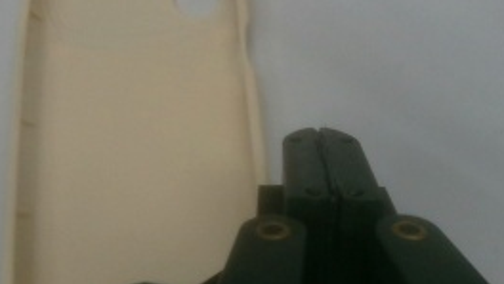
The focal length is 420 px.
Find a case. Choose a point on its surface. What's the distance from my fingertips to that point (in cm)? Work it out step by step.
Where the fingertips would meet: at (310, 165), depth ~ 11.2 cm
Case: at (140, 166), depth ~ 14.0 cm
Ahead = object depth - fingertip depth = 14.0 - 11.2 = 2.8 cm
Right of the fingertips ~ -5.5 cm
Down from the fingertips ~ 0.3 cm
Total distance = sqrt(ahead**2 + right**2 + down**2) = sqrt(2.8**2 + (-5.5)**2 + 0.3**2) = 6.2 cm
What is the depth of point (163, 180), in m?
0.139
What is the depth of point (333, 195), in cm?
8.0
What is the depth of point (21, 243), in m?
0.133
